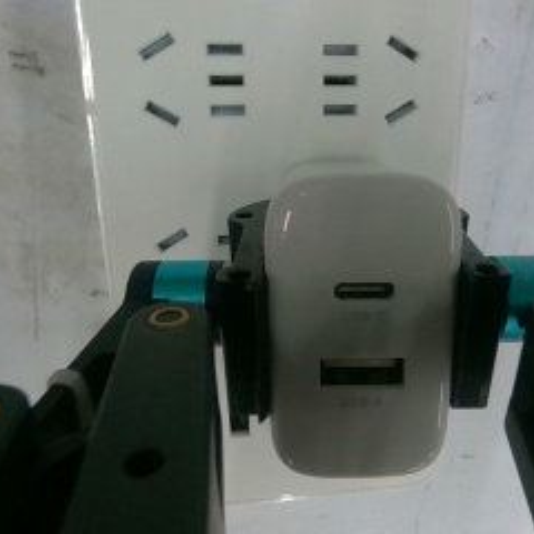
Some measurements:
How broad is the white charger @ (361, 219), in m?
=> around 0.034 m
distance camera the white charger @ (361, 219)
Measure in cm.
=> around 8.5 cm
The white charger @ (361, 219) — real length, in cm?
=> around 6.1 cm
